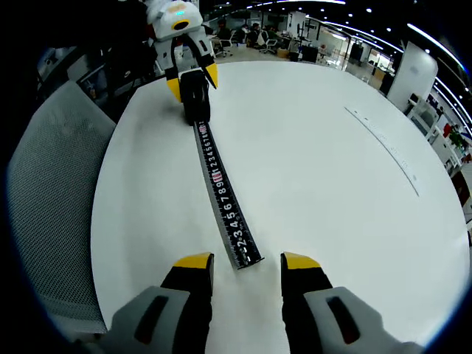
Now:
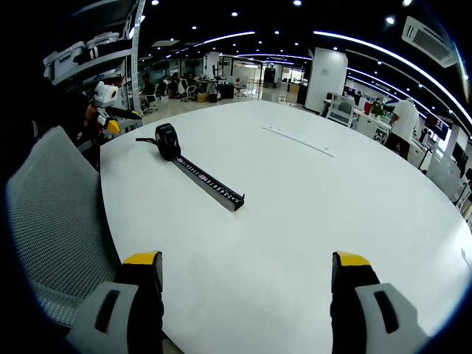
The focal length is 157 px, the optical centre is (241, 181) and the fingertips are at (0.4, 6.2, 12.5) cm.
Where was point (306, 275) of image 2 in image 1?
out of view
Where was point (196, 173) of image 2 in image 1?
[209, 156]
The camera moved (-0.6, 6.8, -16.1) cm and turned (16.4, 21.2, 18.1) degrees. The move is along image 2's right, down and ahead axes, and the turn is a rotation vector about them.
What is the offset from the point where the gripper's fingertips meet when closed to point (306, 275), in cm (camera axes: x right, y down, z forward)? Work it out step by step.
Match in image 1: out of view, so can't triangulate
Depth ≈ 17.8 cm
Right of the camera ≈ 9.1 cm
Down from the camera ≈ 13.2 cm
Offset = (right, down, depth) - fingertips = (9.1, 13.2, 17.8) - (0.4, 6.2, 12.5) = (8.7, 7.0, 5.3) cm
Between the fingers? no
